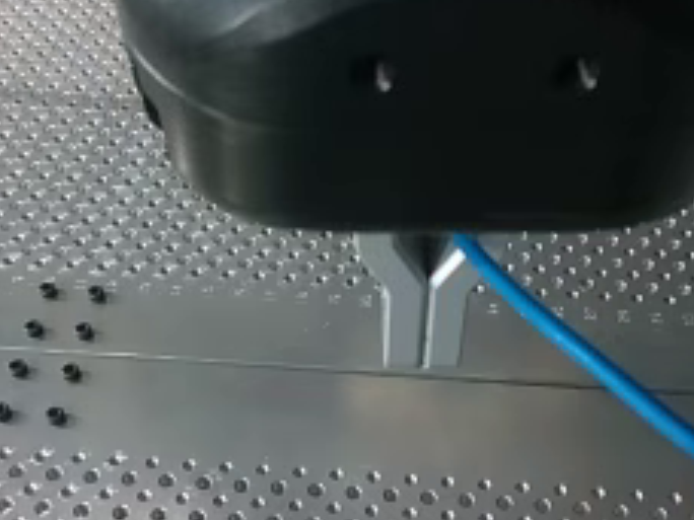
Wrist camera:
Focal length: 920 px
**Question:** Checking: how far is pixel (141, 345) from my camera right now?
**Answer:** 550 mm

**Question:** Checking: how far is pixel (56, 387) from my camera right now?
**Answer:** 528 mm

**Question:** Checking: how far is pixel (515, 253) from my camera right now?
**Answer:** 606 mm

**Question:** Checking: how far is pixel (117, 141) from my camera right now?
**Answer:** 675 mm

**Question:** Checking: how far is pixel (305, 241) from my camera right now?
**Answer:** 610 mm

